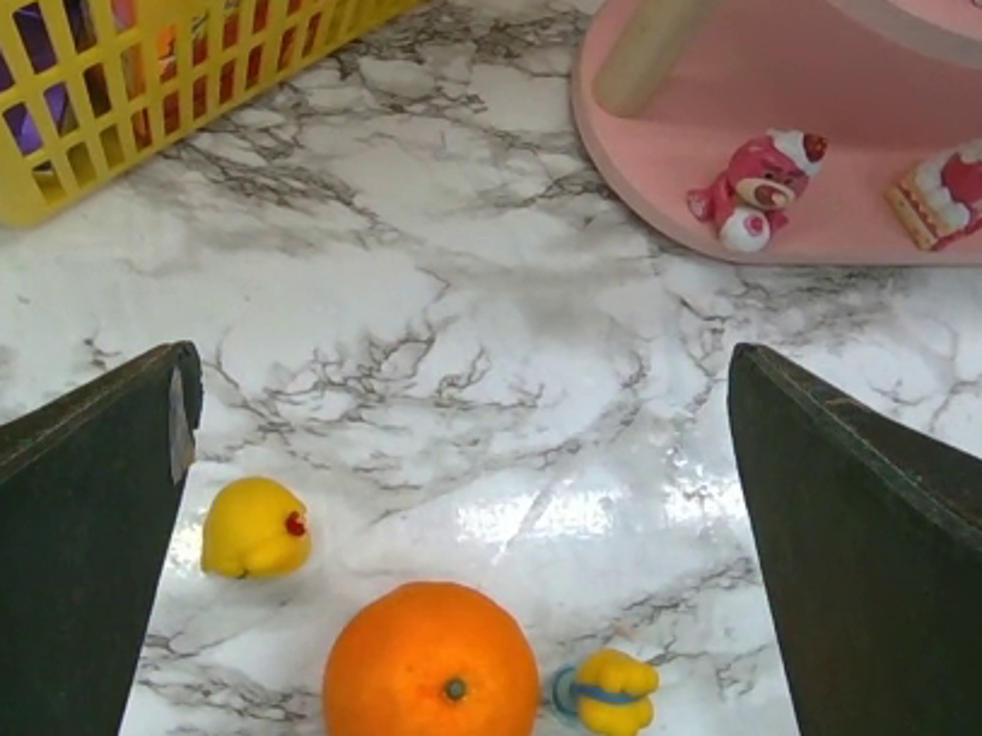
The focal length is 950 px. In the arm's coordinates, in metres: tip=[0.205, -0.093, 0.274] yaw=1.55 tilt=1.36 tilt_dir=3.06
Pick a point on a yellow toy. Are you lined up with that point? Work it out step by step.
Yellow toy: pixel (256, 522)
Spot straight below the gripper: (312, 588)
Gap right in the image ≈ -0.024 m
Gap up in the image ≈ 0.014 m
Image right, in the arm's axes = (cos(yaw), sin(yaw)) = (cos(1.55), sin(1.55)) = (0.021, 1.000)
Image up, in the arm's axes = (-sin(yaw), cos(yaw)) = (-1.000, 0.021)
Move = gap right * image right + gap up * image up = -0.024 * (0.021, 1.000) + 0.014 * (-1.000, 0.021) = (-0.015, -0.024) m
New position = tip + move = (0.205, -0.093) + (-0.015, -0.024) = (0.190, -0.117) m
Distance to move = sqrt((-0.015)^2 + (-0.024)^2) = 0.028 m
Lined up (within 0.02 m)? 0.028 >= 0.02, so no
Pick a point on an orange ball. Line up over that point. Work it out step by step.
Orange ball: pixel (433, 686)
Spot straight below the gripper: (312, 588)
Gap right in the image ≈ 0.037 m
Gap up in the image ≈ -0.038 m
Image right, in the arm's axes = (cos(yaw), sin(yaw)) = (cos(1.55), sin(1.55)) = (0.021, 1.000)
Image up, in the arm's axes = (-sin(yaw), cos(yaw)) = (-1.000, 0.021)
Move = gap right * image right + gap up * image up = 0.037 * (0.021, 1.000) + (-0.038) * (-1.000, 0.021) = (0.039, 0.036) m
New position = tip + move = (0.205, -0.093) + (0.039, 0.036) = (0.244, -0.057) m
Distance to move = sqrt(0.039^2 + 0.036^2) = 0.053 m
Lined up before moving (within 0.02 m)? 0.053 >= 0.02, so no
